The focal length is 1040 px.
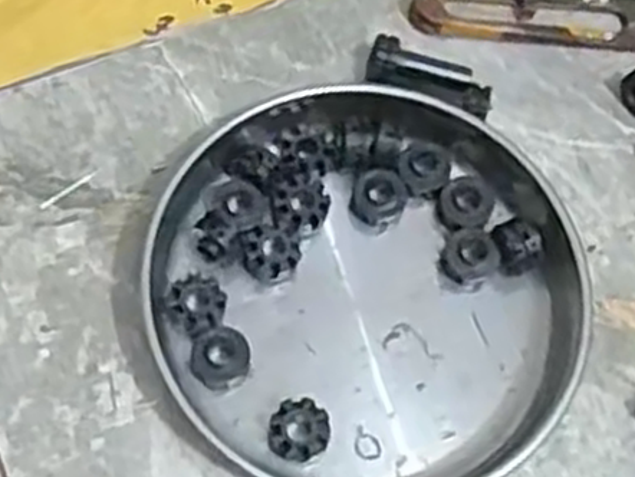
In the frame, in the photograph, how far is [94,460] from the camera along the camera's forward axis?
0.329m

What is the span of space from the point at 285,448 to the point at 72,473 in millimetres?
68

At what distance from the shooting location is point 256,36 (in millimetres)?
396

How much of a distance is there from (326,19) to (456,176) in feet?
0.282

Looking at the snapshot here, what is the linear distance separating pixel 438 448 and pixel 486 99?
0.417 ft

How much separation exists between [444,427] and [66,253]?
0.140 metres

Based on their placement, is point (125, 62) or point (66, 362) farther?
point (125, 62)

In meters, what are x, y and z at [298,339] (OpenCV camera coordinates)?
(-0.007, 0.034, 0.348)

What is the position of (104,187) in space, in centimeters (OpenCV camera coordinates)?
(-7.6, -1.8, 36.7)

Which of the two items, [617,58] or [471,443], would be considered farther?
[617,58]

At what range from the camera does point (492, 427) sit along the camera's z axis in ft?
1.129

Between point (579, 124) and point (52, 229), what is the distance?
19.9 centimetres

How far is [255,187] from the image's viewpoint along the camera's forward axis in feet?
1.178

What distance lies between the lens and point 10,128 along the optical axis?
14.75 inches

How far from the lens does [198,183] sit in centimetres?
36.1

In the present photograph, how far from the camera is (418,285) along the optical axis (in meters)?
0.362

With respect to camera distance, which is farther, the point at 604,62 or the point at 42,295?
the point at 604,62

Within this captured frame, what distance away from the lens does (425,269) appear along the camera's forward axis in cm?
36.4

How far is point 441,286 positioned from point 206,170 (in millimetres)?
91

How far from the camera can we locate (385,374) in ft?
1.141

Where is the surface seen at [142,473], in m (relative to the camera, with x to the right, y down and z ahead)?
(-0.055, 0.074, 0.329)
